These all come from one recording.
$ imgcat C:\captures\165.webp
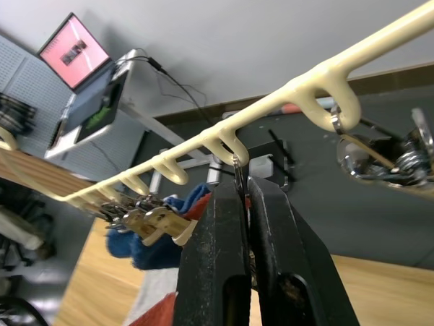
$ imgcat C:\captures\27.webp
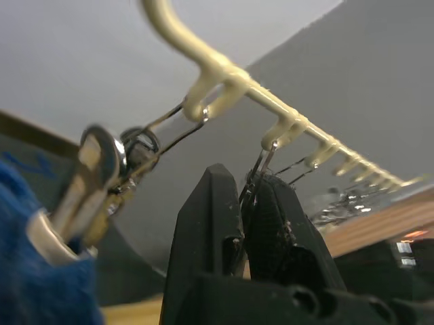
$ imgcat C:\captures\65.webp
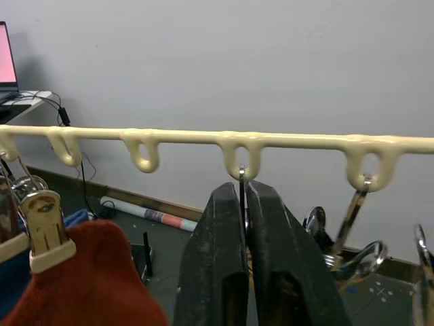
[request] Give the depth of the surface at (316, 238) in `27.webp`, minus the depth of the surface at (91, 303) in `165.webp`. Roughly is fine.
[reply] -0.48 meters
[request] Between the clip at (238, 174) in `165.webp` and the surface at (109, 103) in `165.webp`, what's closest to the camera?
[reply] The clip at (238, 174) in `165.webp`
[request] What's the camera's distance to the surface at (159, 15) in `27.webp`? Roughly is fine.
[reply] Roughly 0.10 meters
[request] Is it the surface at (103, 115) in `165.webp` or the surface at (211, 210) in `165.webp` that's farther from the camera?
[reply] The surface at (103, 115) in `165.webp`
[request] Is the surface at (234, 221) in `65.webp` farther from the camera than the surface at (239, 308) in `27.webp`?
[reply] Yes
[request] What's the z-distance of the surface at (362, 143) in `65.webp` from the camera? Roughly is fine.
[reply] Roughly 0.09 meters
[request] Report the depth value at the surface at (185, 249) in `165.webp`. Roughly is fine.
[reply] Roughly 0.07 meters
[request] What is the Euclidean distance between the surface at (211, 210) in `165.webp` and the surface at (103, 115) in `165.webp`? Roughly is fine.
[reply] Roughly 1.05 meters
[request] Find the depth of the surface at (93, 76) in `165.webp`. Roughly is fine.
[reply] Roughly 1.25 meters
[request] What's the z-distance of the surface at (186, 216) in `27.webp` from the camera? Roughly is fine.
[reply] Roughly 0.07 meters
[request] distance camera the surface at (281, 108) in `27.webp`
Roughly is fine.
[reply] Roughly 0.11 meters
